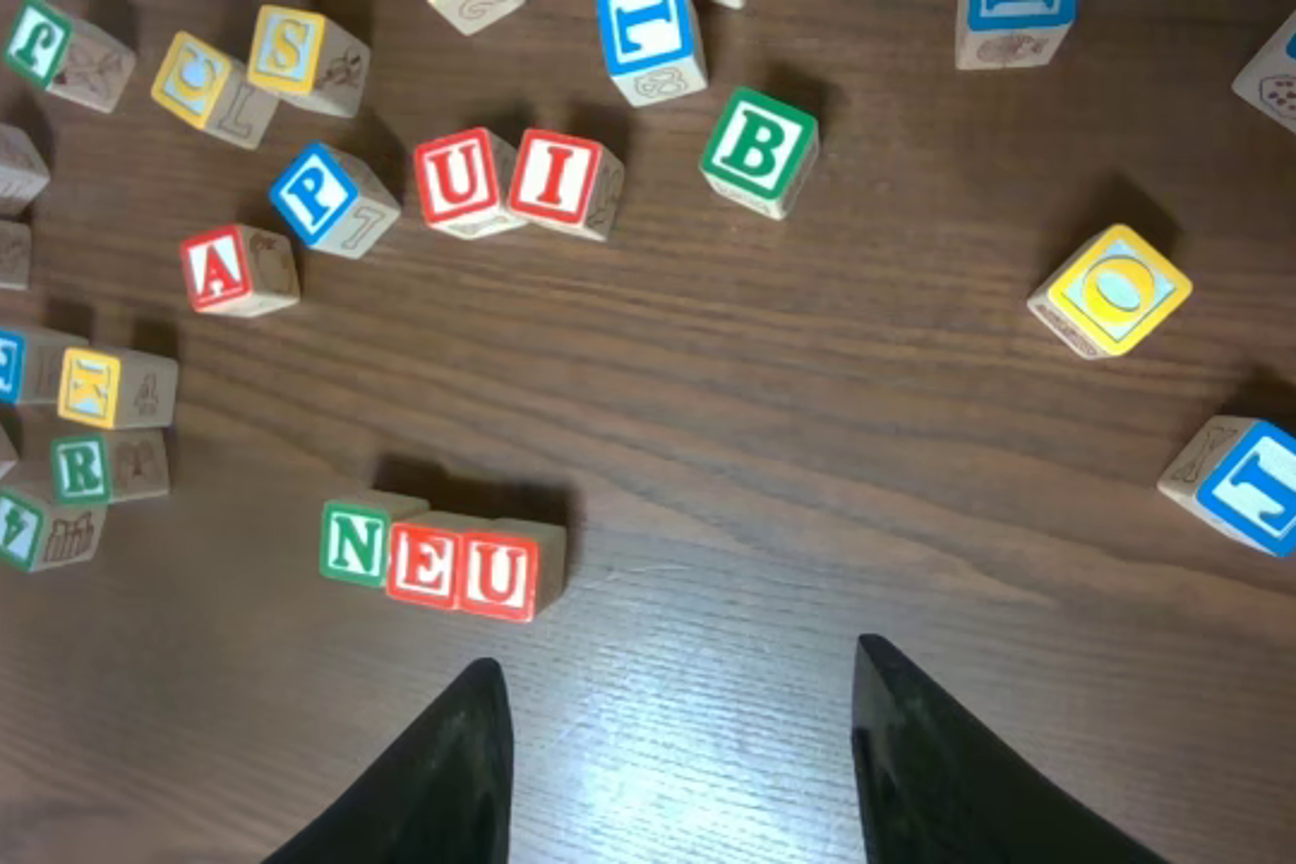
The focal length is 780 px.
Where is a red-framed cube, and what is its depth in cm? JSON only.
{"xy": [241, 267], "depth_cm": 30.6}
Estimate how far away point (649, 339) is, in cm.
29.8
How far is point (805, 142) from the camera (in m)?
0.251
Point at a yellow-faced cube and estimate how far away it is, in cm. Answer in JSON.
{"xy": [1105, 301], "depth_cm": 23.2}
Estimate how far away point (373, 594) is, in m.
0.333
